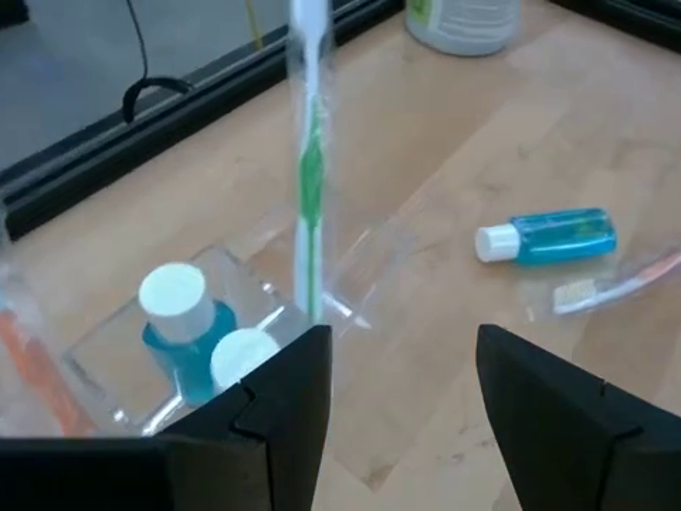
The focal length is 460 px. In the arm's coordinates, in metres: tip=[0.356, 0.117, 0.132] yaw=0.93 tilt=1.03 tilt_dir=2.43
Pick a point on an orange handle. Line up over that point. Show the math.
Orange handle: pixel (36, 366)
Spot straight below the gripper: (351, 480)
Offset right in the image: about -0.099 m
Offset up in the image: about 0.004 m
Image right, in the arm's axes = (cos(yaw), sin(yaw)) = (cos(0.93), sin(0.93)) = (0.598, 0.802)
Image up, in the arm's axes = (-sin(yaw), cos(yaw)) = (-0.802, 0.598)
Move = offset right * image right + offset up * image up = -0.099 * (0.598, 0.802) + 0.004 * (-0.802, 0.598) = (-0.062, -0.077) m
Goal = tip + move = (0.356, 0.117) + (-0.062, -0.077) = (0.294, 0.040) m
Distance to move = sqrt((-0.062)^2 + (-0.077)^2) = 0.099 m
Lined up before the move (within 0.02 m)? 0.099 >= 0.02, so no
